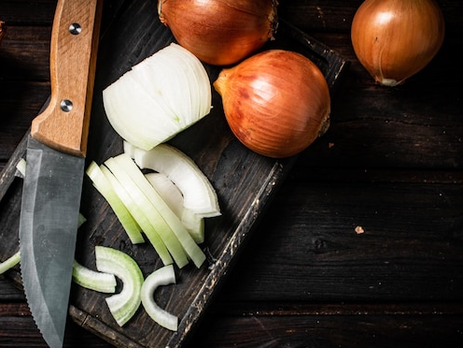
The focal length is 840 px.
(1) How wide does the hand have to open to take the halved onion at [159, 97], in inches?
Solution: 2.9 inches
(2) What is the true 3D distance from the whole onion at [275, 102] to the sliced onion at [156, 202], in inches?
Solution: 4.3 inches
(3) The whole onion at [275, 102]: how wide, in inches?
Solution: 2.8 inches
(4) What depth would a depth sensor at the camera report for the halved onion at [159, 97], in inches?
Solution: 22.4 inches
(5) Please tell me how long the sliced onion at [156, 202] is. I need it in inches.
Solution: 3.7 inches
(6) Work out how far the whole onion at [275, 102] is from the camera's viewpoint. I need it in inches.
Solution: 21.7 inches
